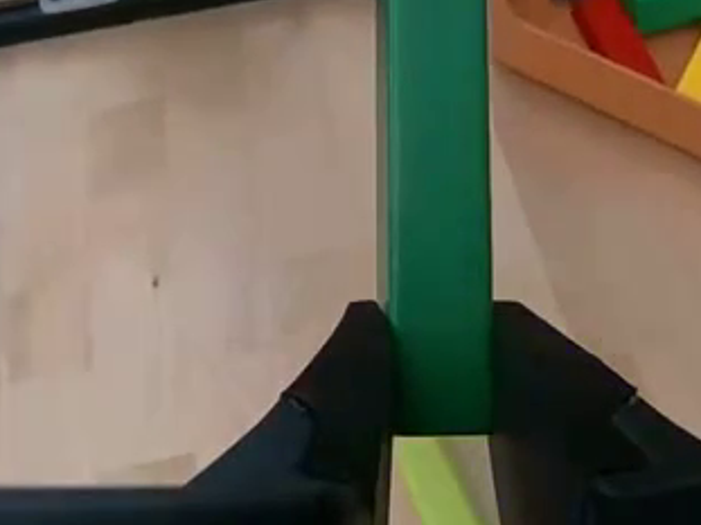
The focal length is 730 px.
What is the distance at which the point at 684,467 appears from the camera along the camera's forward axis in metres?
0.063

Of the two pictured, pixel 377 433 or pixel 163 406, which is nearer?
pixel 377 433

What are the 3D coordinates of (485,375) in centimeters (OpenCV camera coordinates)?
(1.8, 1.4, 9.5)

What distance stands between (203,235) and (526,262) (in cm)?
17.4

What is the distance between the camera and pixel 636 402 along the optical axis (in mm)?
76

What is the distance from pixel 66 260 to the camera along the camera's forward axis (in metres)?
0.398

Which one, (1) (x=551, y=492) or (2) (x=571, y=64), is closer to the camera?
(1) (x=551, y=492)

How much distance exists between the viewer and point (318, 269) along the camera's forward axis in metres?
0.387

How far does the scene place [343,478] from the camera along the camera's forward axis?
6.2cm

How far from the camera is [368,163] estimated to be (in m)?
0.416

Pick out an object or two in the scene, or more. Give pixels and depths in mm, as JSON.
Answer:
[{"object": "long green block", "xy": [433, 109], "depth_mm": 103}]

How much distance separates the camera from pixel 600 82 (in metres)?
0.390

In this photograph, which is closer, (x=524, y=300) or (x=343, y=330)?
(x=343, y=330)

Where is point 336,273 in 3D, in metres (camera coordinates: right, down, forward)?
(-0.007, 0.005, 0.386)

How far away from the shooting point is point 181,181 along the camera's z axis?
41.6cm

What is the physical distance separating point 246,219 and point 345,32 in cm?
14.6

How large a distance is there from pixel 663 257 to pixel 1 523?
0.388 metres

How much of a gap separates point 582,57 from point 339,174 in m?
0.146
